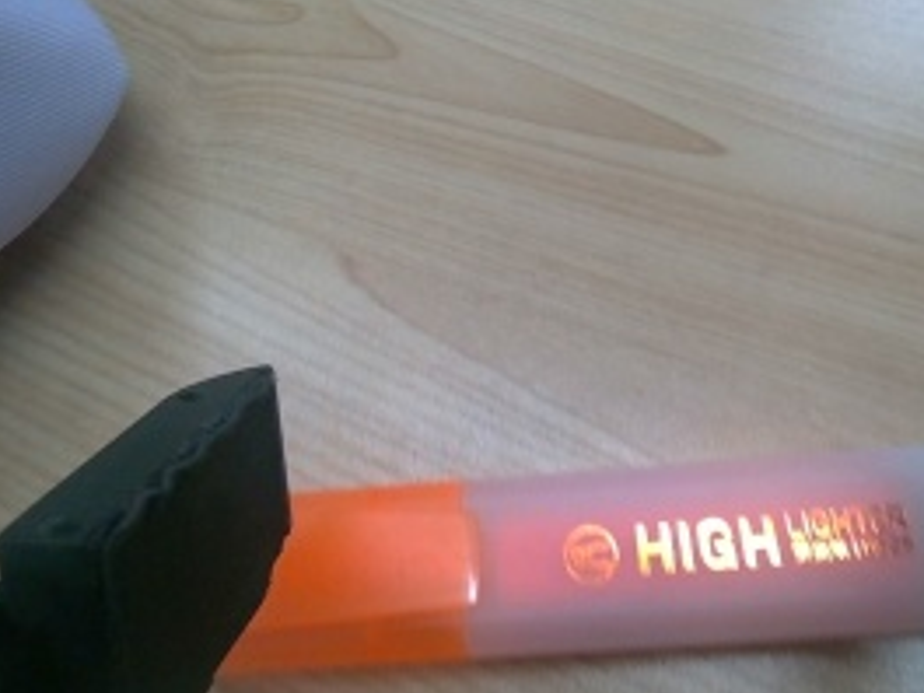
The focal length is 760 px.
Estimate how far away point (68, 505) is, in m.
0.062
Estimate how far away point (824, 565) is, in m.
0.100
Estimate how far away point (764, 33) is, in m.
0.162
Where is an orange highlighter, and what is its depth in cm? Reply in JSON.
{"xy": [778, 551], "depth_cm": 10.1}
